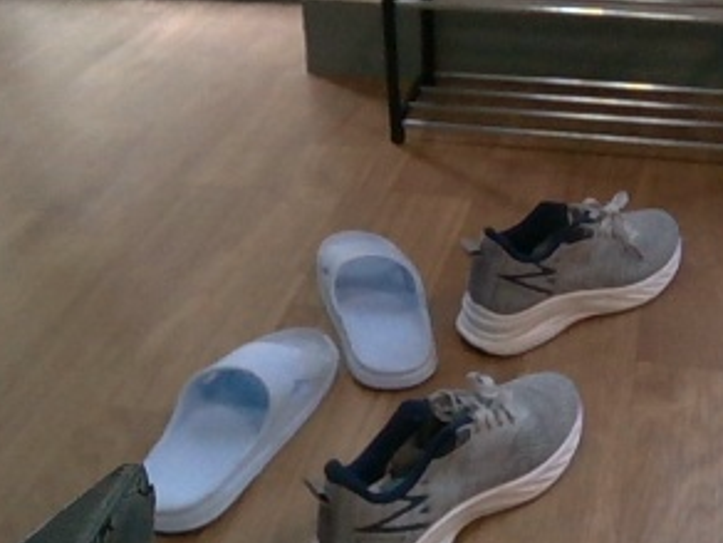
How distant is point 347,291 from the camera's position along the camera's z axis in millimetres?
993

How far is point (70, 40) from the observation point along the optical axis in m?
1.766

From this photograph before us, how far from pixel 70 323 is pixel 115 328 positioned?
4.7cm

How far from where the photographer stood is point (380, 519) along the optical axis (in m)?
0.707

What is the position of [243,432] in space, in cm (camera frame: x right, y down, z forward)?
(-9.5, 13.2, 82.8)

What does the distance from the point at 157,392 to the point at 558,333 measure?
0.375 metres

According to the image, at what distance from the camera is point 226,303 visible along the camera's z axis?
1.038m

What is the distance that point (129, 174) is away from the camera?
51.40 inches

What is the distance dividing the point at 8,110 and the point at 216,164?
39.1 centimetres

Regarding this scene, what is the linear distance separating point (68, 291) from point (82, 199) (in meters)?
0.210

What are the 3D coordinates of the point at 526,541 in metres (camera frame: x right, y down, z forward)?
(0.122, 0.200, 0.722)

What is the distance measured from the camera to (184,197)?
1250 mm

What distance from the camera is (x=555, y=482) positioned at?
0.769 m

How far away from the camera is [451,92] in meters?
1.453

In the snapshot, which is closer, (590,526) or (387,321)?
(590,526)

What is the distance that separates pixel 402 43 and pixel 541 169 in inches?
14.49

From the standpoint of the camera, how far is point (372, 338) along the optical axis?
0.927 meters

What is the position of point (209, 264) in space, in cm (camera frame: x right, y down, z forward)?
(-16.3, -0.8, 110.8)

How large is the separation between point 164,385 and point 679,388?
0.468 meters
